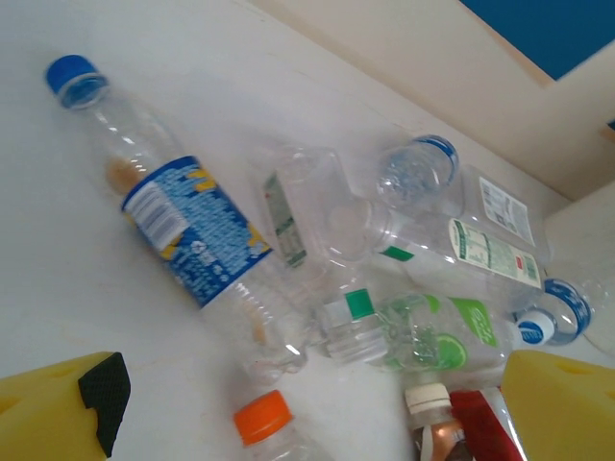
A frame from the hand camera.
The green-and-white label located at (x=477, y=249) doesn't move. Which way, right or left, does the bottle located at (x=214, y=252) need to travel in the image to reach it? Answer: Right
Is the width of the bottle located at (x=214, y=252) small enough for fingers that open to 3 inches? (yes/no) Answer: Yes
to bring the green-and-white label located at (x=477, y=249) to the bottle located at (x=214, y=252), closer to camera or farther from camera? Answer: Closer
